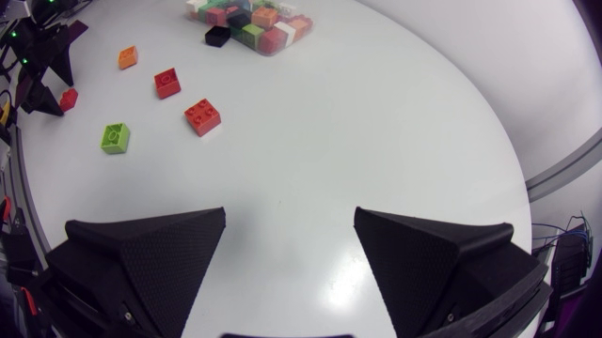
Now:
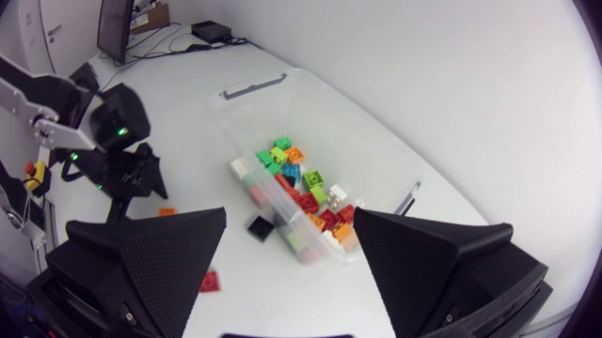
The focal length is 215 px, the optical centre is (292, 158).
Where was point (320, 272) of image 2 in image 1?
[283, 60]
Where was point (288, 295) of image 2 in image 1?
[253, 79]
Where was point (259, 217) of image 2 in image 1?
[214, 27]
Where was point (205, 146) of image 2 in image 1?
[161, 13]
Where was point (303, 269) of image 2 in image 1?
[266, 60]
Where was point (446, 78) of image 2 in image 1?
out of view
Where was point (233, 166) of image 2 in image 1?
[189, 3]
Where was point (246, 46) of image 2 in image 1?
out of view
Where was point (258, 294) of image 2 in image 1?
[220, 83]
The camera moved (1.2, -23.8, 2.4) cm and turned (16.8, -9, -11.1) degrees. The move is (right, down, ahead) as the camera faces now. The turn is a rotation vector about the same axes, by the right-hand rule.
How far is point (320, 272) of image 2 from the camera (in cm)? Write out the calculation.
Match in image 1: (283, 60)
Lens distortion: too large to triangulate
Estimated depth ≈ 31.0 cm
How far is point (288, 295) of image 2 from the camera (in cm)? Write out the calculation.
Match in image 1: (253, 79)
Lens distortion: too large to triangulate
Estimated depth ≈ 28.1 cm
